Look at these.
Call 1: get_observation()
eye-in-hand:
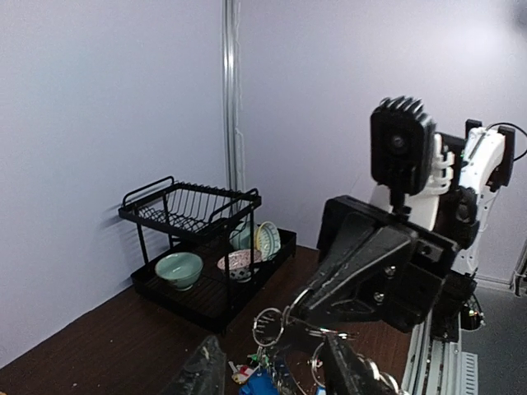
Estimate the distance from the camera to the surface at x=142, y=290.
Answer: 608mm
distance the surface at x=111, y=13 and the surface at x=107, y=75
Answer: 158mm
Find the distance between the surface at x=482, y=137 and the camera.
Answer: 337mm
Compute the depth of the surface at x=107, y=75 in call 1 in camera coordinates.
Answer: 525mm
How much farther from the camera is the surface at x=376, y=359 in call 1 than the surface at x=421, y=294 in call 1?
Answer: 307mm
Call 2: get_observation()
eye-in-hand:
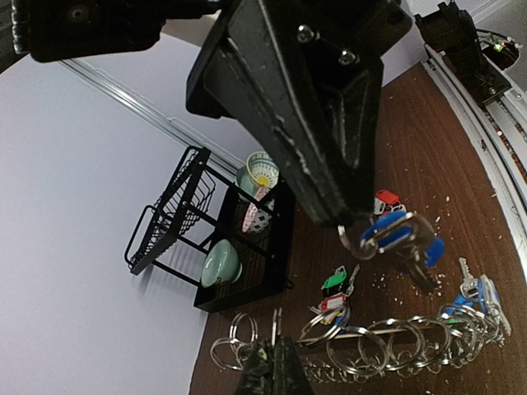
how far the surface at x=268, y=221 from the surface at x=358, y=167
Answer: 514mm
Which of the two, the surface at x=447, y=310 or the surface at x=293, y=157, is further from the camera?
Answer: the surface at x=447, y=310
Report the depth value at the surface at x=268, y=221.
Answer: 590mm
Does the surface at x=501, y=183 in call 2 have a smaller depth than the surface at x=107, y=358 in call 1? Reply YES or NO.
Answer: YES
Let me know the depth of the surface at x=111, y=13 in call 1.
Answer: 472mm
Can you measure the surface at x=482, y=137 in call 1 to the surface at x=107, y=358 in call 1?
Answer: 798mm
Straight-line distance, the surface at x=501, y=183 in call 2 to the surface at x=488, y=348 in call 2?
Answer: 202mm
